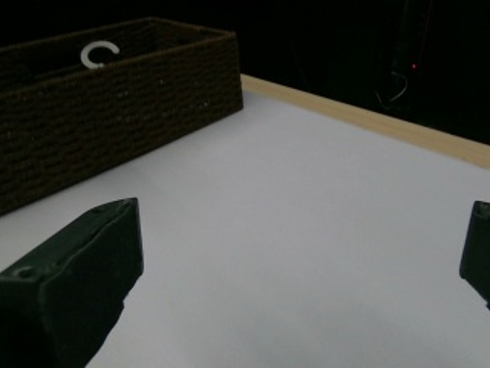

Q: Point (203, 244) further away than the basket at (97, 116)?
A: Nope
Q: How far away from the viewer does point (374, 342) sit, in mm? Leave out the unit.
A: 228
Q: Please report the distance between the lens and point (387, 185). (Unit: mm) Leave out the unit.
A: 365
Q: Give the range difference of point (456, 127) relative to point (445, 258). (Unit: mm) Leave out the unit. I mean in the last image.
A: 1138
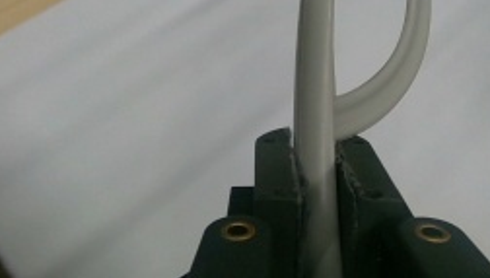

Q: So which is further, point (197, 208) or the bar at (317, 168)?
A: point (197, 208)
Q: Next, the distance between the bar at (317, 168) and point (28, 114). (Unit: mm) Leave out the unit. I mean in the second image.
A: 298
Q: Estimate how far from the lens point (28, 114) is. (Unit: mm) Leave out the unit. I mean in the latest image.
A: 325
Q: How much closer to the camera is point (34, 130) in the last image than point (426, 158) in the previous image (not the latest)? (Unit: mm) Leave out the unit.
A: 75
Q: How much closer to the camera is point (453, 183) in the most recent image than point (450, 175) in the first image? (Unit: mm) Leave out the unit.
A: 62
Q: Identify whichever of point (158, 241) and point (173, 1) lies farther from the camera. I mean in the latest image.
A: point (173, 1)
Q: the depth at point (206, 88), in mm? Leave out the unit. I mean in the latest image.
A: 337
